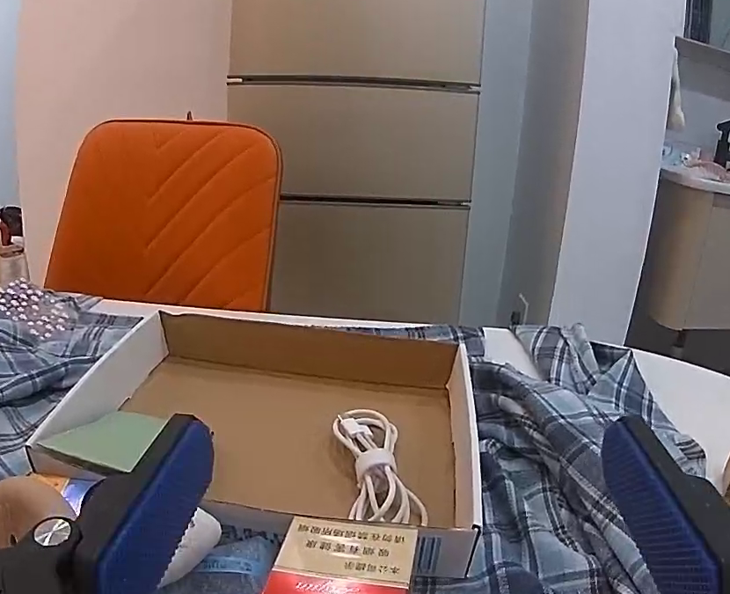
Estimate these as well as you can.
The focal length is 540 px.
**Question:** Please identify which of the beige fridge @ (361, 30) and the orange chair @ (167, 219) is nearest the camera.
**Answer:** orange chair

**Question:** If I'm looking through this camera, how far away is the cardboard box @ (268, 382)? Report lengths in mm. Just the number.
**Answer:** 399

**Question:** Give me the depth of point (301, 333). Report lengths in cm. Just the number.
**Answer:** 40.2

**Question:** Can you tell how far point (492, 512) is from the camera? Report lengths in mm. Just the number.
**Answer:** 290

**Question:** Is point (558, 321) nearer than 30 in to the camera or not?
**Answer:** no

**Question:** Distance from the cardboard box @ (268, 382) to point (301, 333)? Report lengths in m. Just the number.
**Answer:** 0.045

